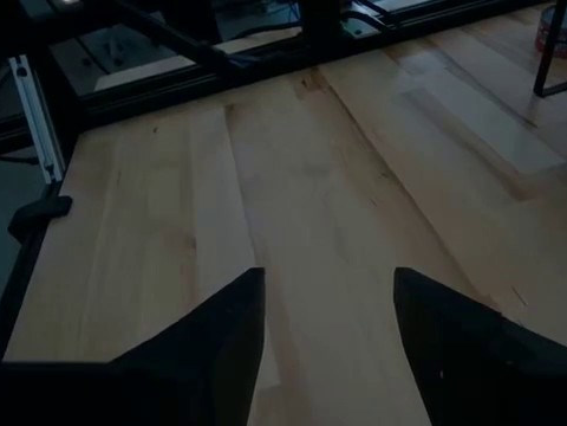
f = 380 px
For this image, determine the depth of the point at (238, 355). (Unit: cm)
approx. 7.2 cm
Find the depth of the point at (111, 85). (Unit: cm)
approx. 59.7 cm
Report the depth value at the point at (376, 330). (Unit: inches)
approx. 9.4 in
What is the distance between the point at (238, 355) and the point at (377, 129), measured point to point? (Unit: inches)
approx. 14.1 in
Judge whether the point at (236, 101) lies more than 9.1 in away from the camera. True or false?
true
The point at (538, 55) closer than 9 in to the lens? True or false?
false
